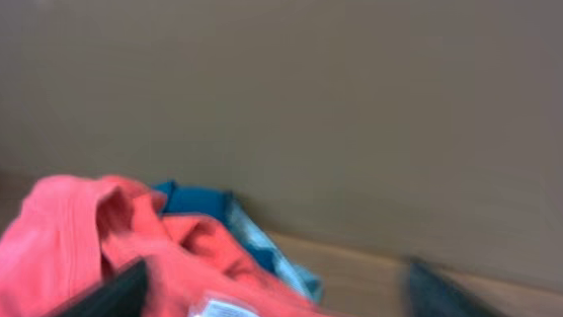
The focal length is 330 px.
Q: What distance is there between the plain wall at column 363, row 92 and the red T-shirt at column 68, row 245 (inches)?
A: Looks like 9.2 inches.
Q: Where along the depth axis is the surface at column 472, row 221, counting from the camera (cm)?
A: Close to 32.7 centimeters.
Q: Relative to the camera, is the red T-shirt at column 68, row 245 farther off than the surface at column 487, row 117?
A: No.
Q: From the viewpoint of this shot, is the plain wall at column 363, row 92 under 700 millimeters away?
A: Yes.
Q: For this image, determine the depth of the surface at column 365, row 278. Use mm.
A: Depth: 374 millimeters.
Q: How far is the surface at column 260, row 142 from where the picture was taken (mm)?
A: Roughly 328 millimeters.
